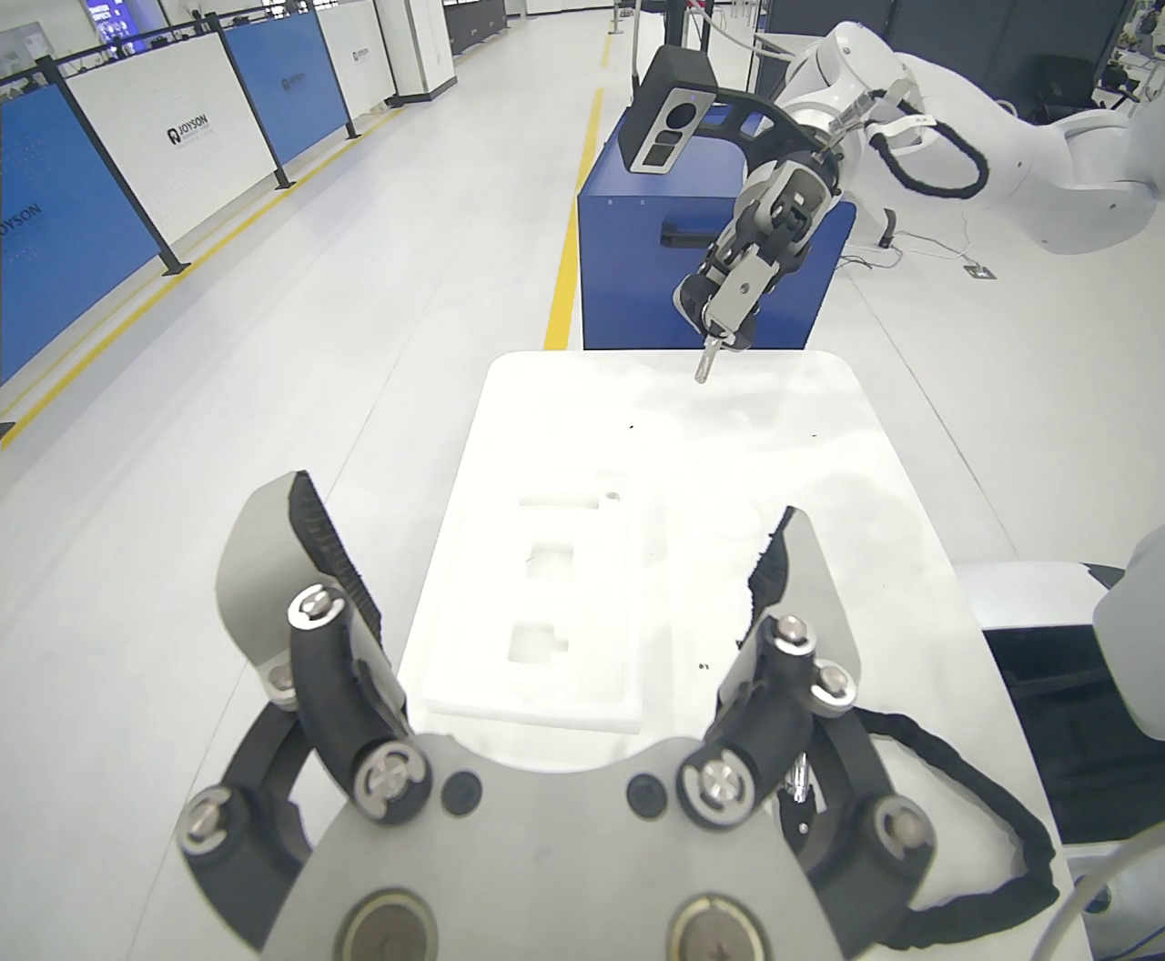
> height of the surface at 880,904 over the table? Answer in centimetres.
around 36.8 cm
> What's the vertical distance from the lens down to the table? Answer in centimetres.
around 44.7 cm
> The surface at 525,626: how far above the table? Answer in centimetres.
around 2.6 cm
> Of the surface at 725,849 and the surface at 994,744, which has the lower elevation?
the surface at 994,744
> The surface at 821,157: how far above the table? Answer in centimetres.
around 36.3 cm
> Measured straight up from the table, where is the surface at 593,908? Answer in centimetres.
around 37.9 cm
